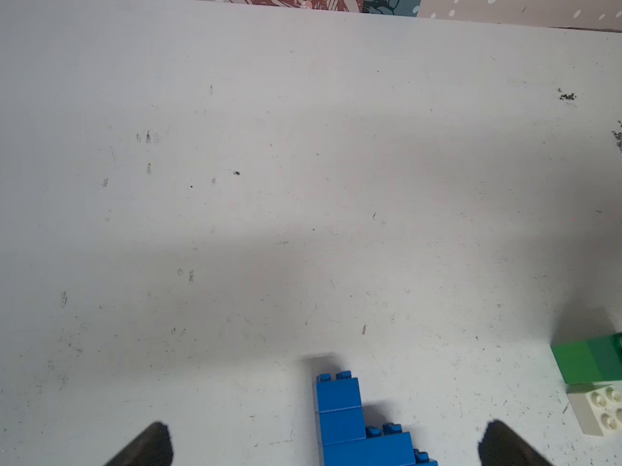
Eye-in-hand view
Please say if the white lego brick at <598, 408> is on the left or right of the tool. right
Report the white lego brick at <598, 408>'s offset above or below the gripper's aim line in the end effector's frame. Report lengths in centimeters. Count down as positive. 13.8
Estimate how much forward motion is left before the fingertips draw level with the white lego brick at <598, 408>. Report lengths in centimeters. 12.0
